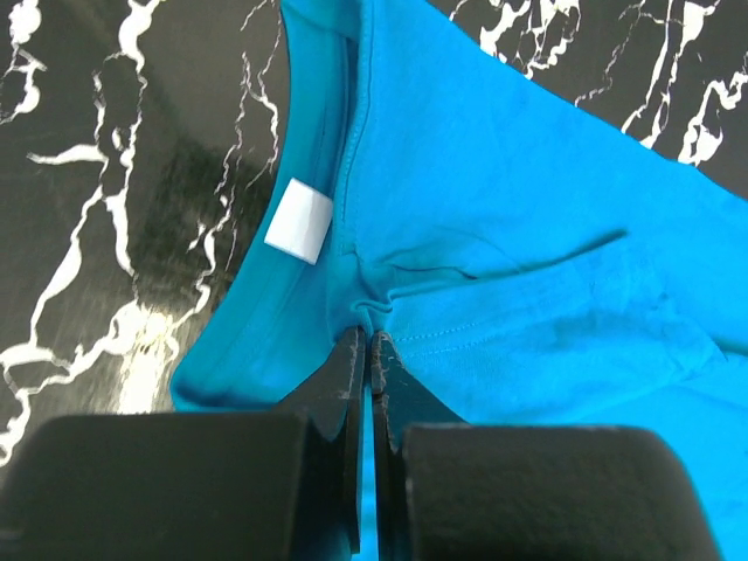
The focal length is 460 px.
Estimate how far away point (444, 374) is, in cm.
19.5
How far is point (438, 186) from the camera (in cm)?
19.0
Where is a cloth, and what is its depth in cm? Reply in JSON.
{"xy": [552, 271], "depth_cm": 20.7}
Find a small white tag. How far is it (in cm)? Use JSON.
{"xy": [302, 219], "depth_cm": 17.9}
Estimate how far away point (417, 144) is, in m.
0.186
